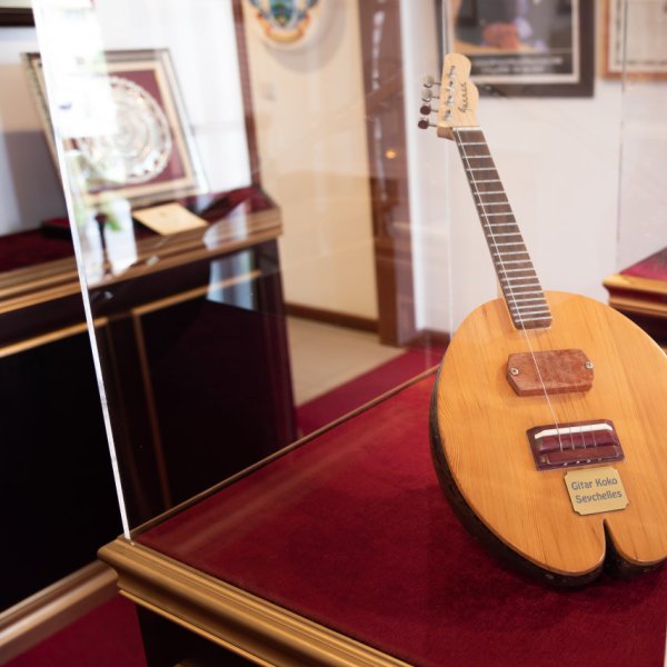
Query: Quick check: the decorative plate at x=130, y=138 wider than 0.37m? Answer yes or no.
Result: No
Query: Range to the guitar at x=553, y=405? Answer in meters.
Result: 1.57
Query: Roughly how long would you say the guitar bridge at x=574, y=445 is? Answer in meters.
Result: 0.11
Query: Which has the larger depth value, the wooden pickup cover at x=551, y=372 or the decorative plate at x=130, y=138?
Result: decorative plate
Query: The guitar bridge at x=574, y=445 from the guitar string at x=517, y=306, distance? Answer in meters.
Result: 0.20
